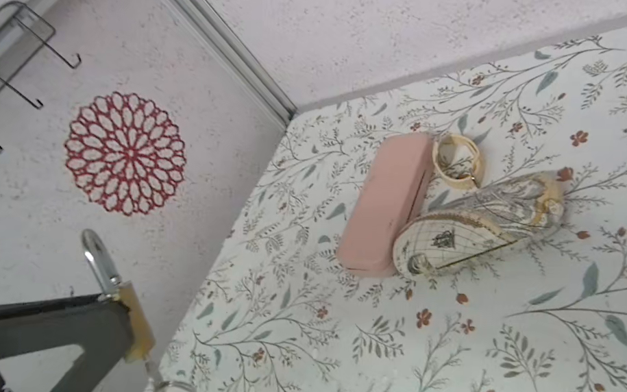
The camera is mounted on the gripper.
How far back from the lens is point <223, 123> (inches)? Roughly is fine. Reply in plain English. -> Point <223, 123> lies at roughly 33 inches from the camera.
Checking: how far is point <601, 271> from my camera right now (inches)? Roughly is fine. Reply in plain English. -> The distance between the lens and point <601, 271> is 13 inches.
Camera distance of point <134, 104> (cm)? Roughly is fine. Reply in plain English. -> The distance between the lens and point <134, 104> is 73 centimeters.
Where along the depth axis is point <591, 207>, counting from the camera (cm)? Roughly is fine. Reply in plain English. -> The distance from the camera to point <591, 207> is 36 centimeters.
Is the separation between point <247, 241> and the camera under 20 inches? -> no
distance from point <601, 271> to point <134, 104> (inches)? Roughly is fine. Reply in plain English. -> The estimated distance from point <134, 104> to point <601, 271> is 26 inches.
